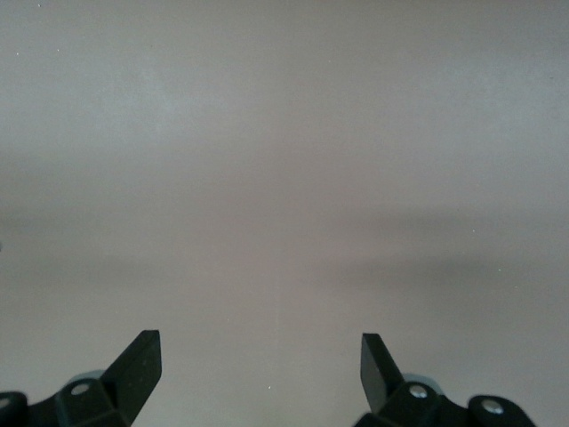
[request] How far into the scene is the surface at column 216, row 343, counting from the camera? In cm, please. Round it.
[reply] 58 cm.
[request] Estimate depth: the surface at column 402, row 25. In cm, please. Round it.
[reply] Its depth is about 47 cm.
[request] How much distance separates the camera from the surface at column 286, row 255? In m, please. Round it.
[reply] About 0.55 m.
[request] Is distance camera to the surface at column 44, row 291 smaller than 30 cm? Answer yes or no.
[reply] no
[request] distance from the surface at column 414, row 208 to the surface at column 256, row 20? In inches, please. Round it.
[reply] Estimated: 14 in.
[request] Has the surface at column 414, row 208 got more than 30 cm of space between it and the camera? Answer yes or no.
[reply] yes
